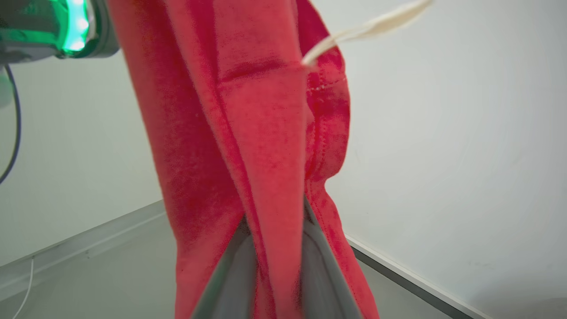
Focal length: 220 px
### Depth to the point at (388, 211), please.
approx. 25.0 inches

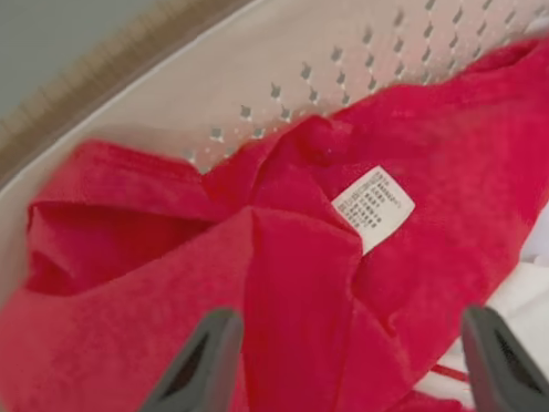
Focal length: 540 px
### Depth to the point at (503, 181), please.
approx. 7.3 inches

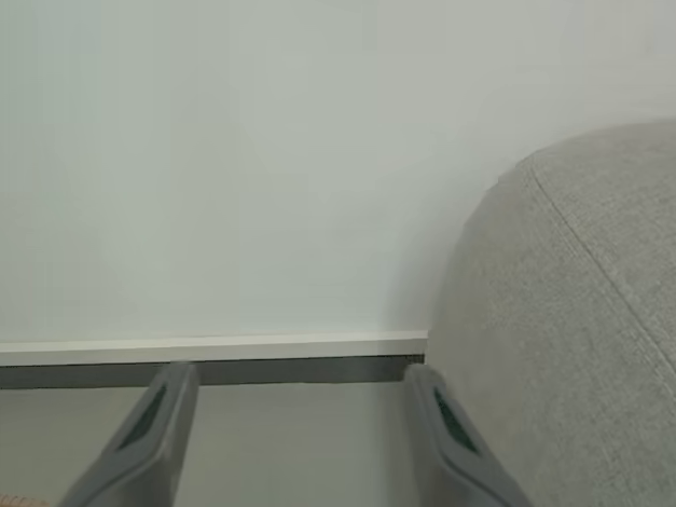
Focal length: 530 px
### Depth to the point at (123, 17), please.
approx. 16.3 inches

